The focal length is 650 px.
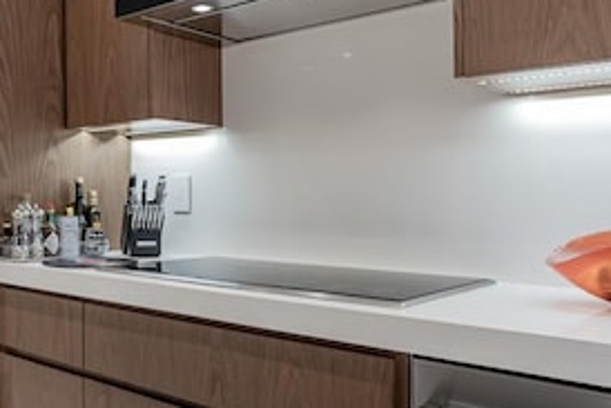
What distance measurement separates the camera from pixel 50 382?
1.82 meters

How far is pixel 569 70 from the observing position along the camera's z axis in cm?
145

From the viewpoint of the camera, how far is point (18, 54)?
208cm

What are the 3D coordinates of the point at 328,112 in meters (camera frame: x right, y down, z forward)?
(0.06, -0.28, 2.02)

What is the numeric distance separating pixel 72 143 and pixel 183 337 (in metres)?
1.11

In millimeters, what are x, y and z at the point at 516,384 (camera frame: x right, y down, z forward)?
(330, 293, 1138)

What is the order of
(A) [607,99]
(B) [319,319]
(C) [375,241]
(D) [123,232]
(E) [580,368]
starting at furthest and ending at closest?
(D) [123,232]
(C) [375,241]
(A) [607,99]
(B) [319,319]
(E) [580,368]

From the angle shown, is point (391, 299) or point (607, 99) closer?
point (391, 299)

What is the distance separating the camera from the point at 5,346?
196 centimetres

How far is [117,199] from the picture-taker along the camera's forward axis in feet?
8.04

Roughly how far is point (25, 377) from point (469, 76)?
4.95 ft

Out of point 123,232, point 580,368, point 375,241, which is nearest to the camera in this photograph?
point 580,368

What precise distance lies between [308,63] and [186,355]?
1012 millimetres

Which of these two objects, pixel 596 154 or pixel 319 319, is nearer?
pixel 319 319

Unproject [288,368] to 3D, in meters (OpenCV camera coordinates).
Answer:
(-0.04, 0.34, 1.35)

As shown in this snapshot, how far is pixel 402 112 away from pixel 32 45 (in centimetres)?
126

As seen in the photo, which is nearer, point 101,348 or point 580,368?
point 580,368

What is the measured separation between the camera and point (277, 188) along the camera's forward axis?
212cm

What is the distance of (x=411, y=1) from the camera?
1835mm

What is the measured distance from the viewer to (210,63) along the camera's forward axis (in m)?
2.22

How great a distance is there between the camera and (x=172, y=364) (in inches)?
60.0

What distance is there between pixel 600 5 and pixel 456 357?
28.3 inches

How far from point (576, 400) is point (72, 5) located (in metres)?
1.94
